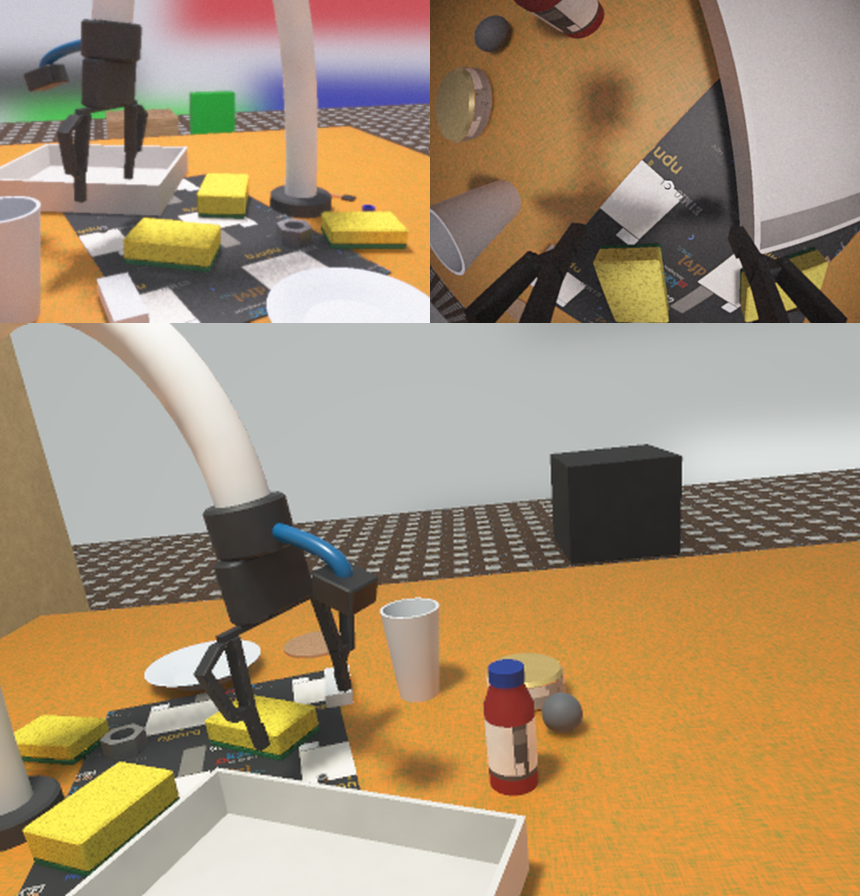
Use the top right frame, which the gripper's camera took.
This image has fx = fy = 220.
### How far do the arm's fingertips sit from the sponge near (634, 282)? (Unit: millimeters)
88

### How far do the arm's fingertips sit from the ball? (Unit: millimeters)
230

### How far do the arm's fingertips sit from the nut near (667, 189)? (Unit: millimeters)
59

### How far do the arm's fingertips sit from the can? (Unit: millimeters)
224

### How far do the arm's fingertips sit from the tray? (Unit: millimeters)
184

